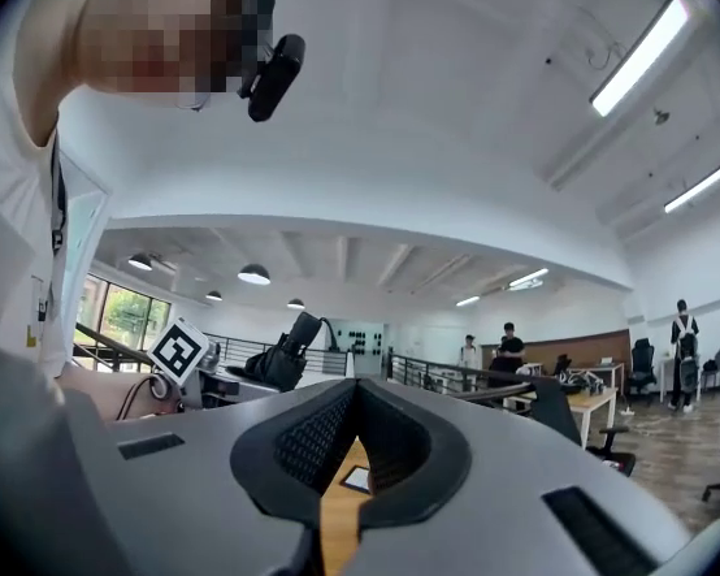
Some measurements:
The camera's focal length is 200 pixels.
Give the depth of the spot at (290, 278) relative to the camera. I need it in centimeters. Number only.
670
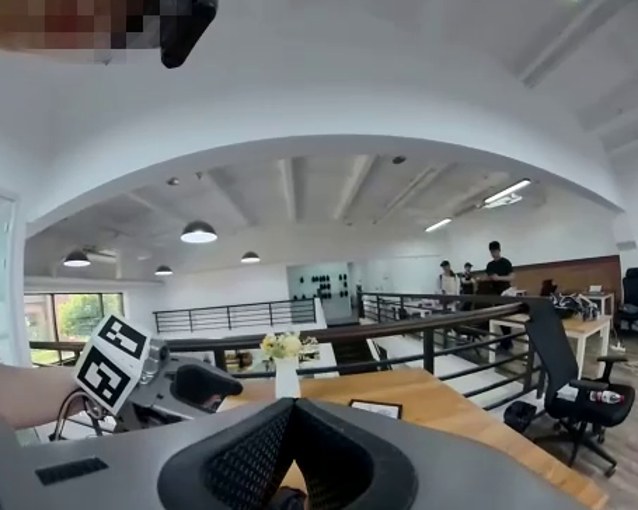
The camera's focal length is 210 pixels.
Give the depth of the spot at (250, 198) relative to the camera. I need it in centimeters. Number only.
497
